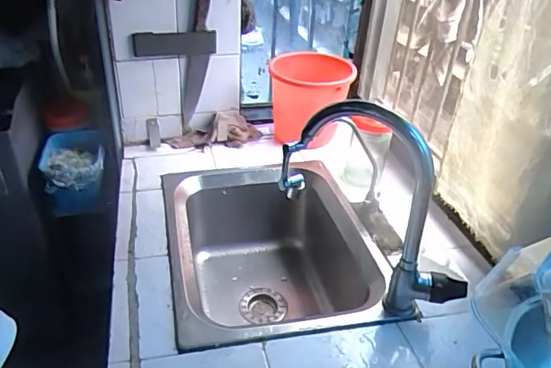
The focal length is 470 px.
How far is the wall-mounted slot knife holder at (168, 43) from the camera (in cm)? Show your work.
Edges: (132, 45), (216, 42)
True size: about 19.3 cm
Size in pixels = sqrt((216 - 132)^2 + (45 - 42)^2) = 84 px
Distance from the camera = focal length * true size / size in pixels = 470 * 19.3 / 84 = 108.0 cm
